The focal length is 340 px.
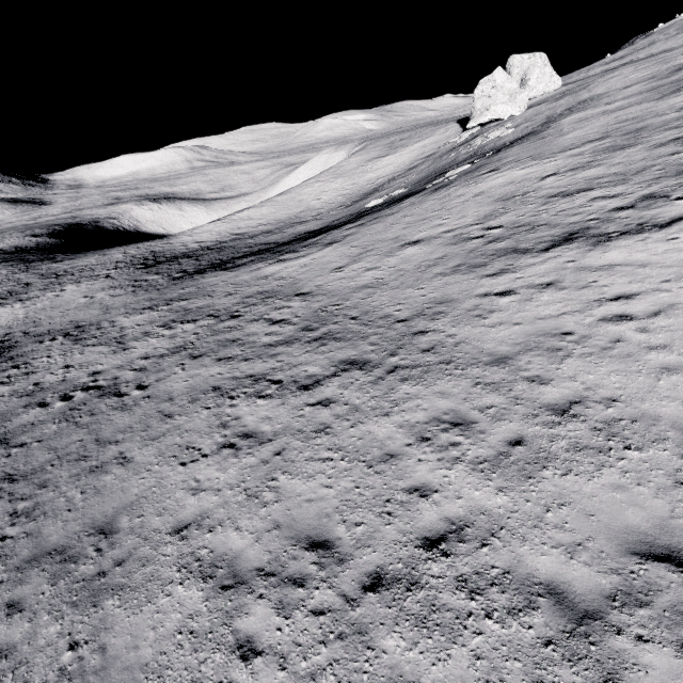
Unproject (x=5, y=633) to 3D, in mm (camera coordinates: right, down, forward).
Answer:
(-6891, 5993, 7012)

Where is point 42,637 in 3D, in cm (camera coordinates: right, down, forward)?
(-593, 587, 677)

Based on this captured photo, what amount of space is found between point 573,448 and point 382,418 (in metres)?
4.24

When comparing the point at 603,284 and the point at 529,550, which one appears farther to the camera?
the point at 603,284

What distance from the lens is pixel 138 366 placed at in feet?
54.1

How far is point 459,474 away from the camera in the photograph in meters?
7.24

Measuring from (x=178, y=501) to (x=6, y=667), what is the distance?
3777 millimetres

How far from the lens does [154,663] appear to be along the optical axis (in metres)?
5.95

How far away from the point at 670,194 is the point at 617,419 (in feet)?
38.5

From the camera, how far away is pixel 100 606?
7012 millimetres

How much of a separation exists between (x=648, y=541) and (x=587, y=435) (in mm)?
2070

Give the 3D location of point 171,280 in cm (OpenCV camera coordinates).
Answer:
(-1621, -585, 3253)

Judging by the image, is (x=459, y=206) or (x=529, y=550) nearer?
(x=529, y=550)

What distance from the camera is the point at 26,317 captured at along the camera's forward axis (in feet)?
104

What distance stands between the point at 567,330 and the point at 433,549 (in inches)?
278

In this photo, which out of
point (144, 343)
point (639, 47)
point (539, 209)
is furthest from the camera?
point (639, 47)

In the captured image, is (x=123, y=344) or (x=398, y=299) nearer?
(x=398, y=299)

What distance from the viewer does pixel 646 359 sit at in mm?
8023

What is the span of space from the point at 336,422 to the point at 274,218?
51009 mm

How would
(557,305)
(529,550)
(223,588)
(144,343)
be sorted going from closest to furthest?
(529,550) < (223,588) < (557,305) < (144,343)

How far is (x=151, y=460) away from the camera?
10430 mm

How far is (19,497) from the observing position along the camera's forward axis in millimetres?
10430

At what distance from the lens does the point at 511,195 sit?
18.6 metres
